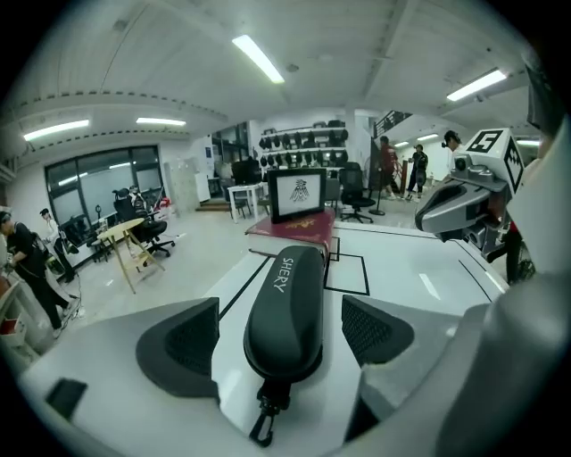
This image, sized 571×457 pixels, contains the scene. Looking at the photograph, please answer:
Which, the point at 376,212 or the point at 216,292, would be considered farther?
the point at 376,212

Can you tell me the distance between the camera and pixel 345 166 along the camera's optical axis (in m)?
2.410

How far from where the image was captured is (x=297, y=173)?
11.08 inches

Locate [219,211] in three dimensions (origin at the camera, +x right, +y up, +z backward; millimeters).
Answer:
(-2086, 587, -3990)

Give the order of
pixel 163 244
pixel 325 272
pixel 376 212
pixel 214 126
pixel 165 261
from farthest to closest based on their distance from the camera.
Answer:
1. pixel 214 126
2. pixel 376 212
3. pixel 163 244
4. pixel 165 261
5. pixel 325 272

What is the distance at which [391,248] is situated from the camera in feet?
0.828

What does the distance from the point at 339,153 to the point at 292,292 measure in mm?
3133

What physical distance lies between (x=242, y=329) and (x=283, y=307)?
7.6 cm

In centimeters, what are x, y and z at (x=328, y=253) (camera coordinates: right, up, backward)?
(7.5, -4.0, -22.2)

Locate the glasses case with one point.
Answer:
(285, 299)

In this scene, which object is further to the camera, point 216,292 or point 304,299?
point 216,292

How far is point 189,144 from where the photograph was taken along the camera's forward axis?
391.8cm

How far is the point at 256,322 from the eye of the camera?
8.9cm

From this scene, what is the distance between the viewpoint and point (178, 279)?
1298mm

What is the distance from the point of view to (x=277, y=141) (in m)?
2.719

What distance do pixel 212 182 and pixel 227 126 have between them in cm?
240.1

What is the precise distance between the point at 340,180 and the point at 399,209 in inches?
84.49

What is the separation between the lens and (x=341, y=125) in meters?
2.284
